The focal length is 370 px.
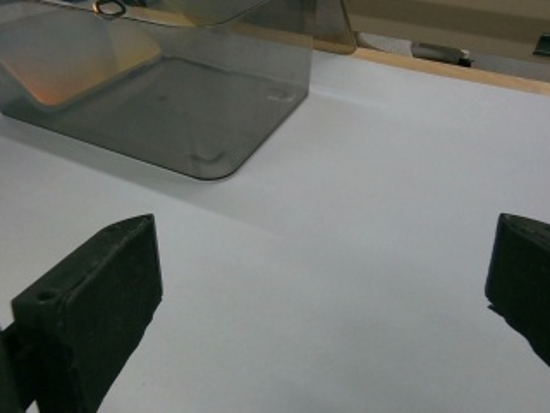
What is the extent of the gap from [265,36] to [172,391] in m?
0.20

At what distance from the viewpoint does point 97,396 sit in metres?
0.07

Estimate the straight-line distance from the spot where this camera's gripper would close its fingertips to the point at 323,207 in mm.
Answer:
121

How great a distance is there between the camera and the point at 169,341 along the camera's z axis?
0.17 m

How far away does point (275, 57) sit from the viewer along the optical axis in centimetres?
25.3

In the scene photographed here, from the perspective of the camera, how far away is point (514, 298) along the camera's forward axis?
8.4 cm

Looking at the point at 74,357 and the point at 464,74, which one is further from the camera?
the point at 464,74

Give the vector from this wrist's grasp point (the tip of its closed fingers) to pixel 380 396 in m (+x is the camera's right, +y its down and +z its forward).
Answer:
(0.029, 0.070, 0.036)

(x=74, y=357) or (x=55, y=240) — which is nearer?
(x=74, y=357)

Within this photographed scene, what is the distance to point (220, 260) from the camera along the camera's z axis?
0.659 feet

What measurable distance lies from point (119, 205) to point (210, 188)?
5.6 cm

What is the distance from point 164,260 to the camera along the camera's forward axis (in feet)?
0.66

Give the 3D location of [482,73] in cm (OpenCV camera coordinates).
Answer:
(25.1, -16.2, 43.9)

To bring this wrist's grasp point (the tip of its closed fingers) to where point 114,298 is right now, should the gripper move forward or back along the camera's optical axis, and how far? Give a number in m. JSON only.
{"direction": "back", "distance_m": 0.035}

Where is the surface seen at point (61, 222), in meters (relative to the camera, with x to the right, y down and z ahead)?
(-0.124, 0.010, 0.222)

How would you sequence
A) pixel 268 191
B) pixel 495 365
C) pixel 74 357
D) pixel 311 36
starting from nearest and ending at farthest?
pixel 74 357 < pixel 495 365 < pixel 268 191 < pixel 311 36

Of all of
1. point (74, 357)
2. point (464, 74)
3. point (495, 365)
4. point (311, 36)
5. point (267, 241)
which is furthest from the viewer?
point (464, 74)

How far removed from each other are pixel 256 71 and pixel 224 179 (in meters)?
0.07

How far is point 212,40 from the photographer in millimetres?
190

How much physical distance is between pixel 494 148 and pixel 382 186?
10.8cm

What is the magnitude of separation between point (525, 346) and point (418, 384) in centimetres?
5.6

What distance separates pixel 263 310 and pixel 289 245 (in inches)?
1.72

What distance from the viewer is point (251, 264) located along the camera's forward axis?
199mm

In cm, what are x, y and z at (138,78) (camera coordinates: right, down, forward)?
(-7.7, -7.3, 21.5)

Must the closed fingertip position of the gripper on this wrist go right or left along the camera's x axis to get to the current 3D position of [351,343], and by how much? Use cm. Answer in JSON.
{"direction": "right", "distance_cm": 2.0}

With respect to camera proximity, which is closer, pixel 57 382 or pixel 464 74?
pixel 57 382

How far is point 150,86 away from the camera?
0.708 ft
